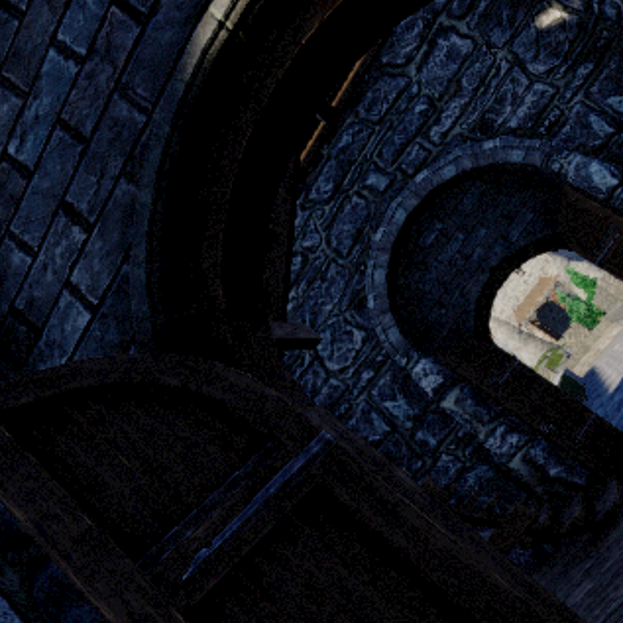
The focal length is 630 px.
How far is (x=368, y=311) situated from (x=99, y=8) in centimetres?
697

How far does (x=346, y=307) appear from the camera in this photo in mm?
9242

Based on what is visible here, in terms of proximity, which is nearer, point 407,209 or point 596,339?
point 407,209

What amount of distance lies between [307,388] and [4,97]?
7.19 m

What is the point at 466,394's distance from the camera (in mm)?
8340

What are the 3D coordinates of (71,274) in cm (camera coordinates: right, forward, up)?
(-92, 236, 13)

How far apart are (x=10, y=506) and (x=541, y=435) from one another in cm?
745

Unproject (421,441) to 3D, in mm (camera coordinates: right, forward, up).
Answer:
(1513, 8741, -1849)

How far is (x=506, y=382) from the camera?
8.36 meters

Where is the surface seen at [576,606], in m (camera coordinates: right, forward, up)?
(2.33, 5.49, -2.63)

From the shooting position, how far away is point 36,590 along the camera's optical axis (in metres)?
1.55

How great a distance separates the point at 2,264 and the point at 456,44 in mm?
7808

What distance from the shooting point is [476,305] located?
29.0 feet

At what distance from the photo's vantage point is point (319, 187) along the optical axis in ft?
31.1

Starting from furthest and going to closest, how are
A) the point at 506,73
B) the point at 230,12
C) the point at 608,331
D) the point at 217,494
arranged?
1. the point at 608,331
2. the point at 506,73
3. the point at 230,12
4. the point at 217,494

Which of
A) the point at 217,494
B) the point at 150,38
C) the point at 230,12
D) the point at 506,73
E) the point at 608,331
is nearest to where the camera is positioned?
the point at 217,494

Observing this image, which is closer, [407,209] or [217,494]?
[217,494]

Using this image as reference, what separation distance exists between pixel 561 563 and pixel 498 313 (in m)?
63.4

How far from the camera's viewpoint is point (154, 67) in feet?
7.37

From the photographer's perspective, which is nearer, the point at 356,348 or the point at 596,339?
the point at 356,348

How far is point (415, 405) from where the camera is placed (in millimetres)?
8791

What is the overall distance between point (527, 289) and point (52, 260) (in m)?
69.0

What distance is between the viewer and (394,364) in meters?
8.94
